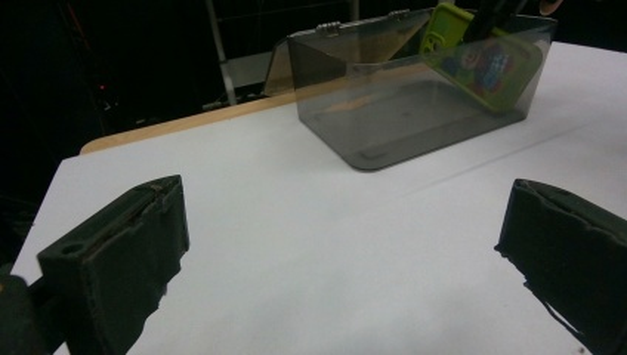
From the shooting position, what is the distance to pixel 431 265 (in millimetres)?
206

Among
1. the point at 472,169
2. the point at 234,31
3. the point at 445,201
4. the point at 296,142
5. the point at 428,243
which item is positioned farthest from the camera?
the point at 234,31

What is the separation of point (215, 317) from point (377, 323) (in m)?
0.095

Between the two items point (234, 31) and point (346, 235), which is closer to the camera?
point (346, 235)

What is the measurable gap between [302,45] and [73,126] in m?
1.320

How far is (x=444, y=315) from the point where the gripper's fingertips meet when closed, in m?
0.113

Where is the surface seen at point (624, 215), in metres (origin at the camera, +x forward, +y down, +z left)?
(0.228, 0.027, -0.222)

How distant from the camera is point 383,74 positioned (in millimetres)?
248

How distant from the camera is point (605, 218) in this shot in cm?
6.6

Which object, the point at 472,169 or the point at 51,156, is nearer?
the point at 472,169

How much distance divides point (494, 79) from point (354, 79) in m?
0.150

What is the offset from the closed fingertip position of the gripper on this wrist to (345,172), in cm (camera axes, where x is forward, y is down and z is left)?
(18.8, -1.3, -2.0)

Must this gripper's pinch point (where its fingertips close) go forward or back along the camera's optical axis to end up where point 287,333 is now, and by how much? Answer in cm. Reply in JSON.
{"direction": "forward", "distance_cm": 6.4}

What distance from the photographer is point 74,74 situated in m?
1.194

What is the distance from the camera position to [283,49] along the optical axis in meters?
0.398

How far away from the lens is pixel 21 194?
1239mm

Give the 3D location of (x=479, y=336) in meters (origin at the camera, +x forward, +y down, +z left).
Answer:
(0.166, 0.083, -0.087)

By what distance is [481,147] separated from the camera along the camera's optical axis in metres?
0.316

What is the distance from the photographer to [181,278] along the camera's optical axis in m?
0.215

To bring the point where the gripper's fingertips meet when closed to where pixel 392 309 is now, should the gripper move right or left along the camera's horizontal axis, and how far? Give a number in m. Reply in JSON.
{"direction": "right", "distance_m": 0.036}

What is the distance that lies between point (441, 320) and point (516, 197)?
11.8cm

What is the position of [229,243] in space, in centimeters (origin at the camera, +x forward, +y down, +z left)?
(23.8, 4.8, 6.2)

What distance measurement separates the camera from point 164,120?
1.792 m

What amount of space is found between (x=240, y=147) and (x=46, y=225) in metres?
0.187

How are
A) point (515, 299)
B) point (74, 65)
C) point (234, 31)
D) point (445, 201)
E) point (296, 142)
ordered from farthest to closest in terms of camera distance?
point (234, 31) > point (74, 65) > point (296, 142) > point (445, 201) > point (515, 299)

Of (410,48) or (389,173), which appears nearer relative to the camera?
(389,173)

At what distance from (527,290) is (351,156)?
0.547 ft
